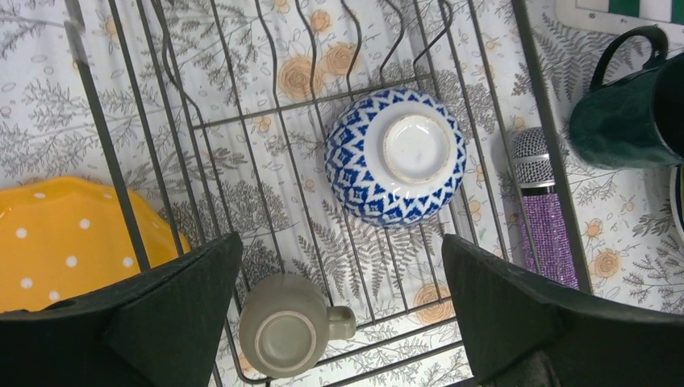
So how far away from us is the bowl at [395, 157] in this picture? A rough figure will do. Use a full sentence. Measured from the camera, the bowl at [395, 157] is 24 cm away.
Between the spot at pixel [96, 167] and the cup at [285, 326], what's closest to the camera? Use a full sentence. For the spot at pixel [96, 167] versus the cup at [285, 326], closer to the camera is the cup at [285, 326].
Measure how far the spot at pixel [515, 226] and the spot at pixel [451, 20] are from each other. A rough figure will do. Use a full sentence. As the crow flies, the spot at pixel [515, 226] to the spot at pixel [451, 20] is 20 cm.
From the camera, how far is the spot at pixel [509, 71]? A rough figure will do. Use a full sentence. From the viewpoint of this photo, the spot at pixel [509, 71] is 34 cm away.
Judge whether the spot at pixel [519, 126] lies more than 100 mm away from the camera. yes
